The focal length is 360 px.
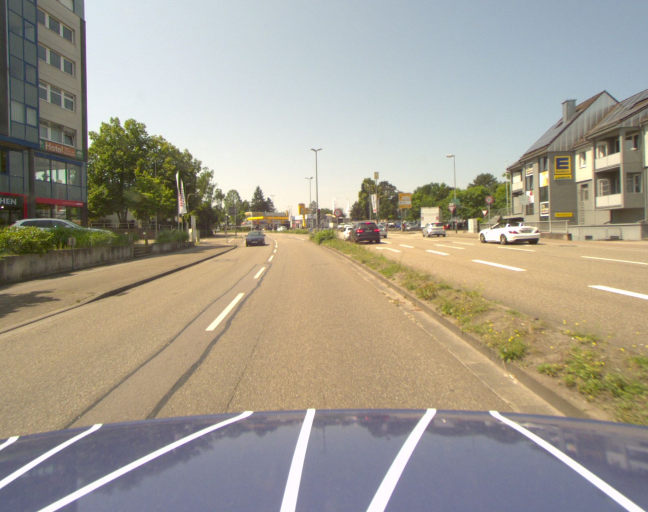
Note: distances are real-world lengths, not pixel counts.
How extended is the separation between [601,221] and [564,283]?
29.6 meters

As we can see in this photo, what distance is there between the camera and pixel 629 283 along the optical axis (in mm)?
8260

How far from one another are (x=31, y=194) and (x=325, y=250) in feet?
70.3

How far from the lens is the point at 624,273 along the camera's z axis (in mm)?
9669

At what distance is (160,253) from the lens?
23.2 metres

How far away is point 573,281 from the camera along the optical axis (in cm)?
877

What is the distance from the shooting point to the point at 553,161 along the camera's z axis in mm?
34156

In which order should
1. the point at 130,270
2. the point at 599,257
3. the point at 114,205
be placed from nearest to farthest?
the point at 599,257 → the point at 130,270 → the point at 114,205

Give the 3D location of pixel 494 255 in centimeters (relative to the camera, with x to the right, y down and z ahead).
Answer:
(720, -8, 1547)

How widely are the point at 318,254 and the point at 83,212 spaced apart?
2397cm

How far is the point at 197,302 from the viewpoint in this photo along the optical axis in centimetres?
833

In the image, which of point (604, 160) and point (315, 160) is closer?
point (604, 160)

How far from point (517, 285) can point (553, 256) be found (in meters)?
7.30

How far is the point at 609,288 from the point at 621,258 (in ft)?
22.1

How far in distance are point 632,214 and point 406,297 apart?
30.3m

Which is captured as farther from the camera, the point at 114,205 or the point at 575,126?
the point at 114,205

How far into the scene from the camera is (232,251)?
26.3 meters

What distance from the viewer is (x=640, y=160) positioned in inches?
1042

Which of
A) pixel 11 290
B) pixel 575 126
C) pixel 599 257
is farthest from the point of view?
pixel 575 126

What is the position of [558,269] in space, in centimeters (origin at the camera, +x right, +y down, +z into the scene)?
(687, 35, 1083)

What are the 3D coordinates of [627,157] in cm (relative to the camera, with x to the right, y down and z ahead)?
(2216, -726, 2652)

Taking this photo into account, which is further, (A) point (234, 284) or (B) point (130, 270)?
(B) point (130, 270)

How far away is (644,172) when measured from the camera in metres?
26.5
